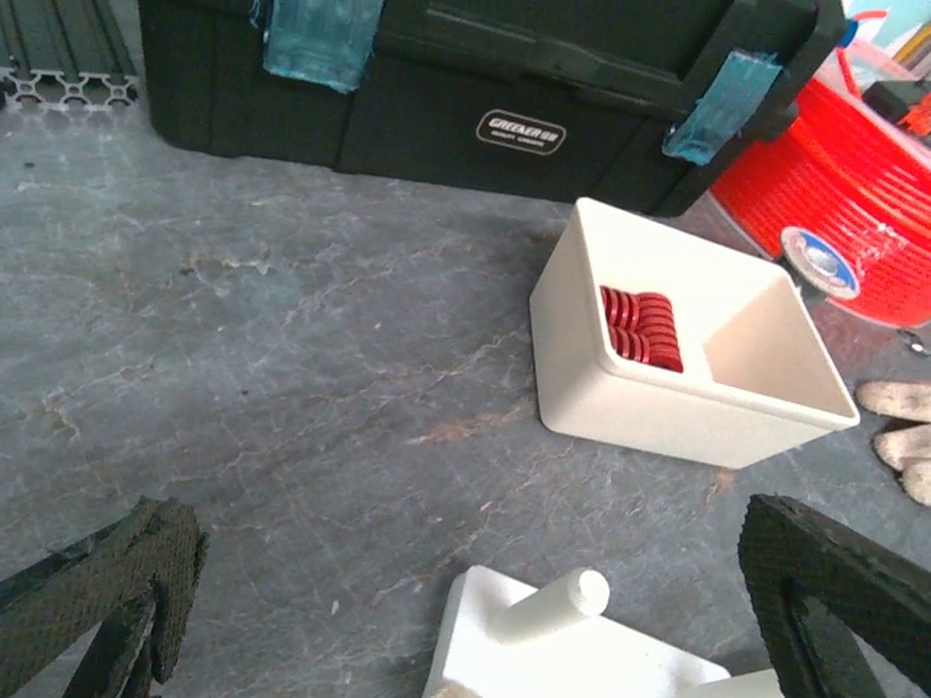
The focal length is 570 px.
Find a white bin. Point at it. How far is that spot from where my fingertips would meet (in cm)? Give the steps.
Where the fingertips would meet: at (478, 554), depth ≈ 9.5 cm
White bin: at (738, 410), depth ≈ 26.7 cm
Forward = object depth - fingertip depth = 26.7 - 9.5 = 17.2 cm
Right of the fingertips ≈ 12.4 cm
Down from the fingertips ≈ -0.7 cm
Total distance = sqrt(forward^2 + right^2 + down^2) = sqrt(17.2^2 + 12.4^2 + (-0.7)^2) = 21.2 cm
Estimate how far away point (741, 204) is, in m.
0.50
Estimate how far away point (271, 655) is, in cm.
19.1
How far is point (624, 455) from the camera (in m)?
0.31
